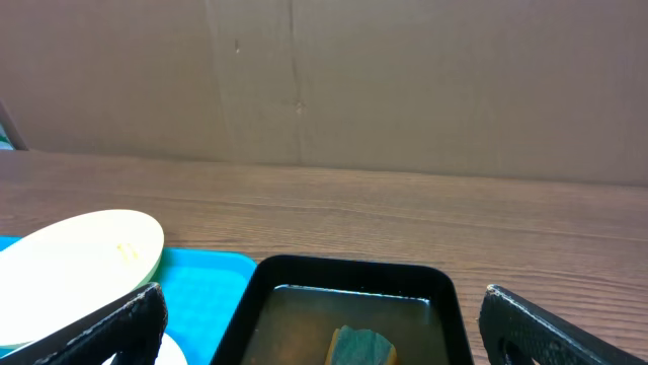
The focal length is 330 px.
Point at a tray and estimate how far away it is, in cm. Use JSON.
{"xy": [311, 294], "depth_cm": 33.7}
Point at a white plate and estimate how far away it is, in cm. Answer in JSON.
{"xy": [82, 262], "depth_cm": 38.3}
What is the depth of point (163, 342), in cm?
26.3
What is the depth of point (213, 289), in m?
0.349
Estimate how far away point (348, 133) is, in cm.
61.3
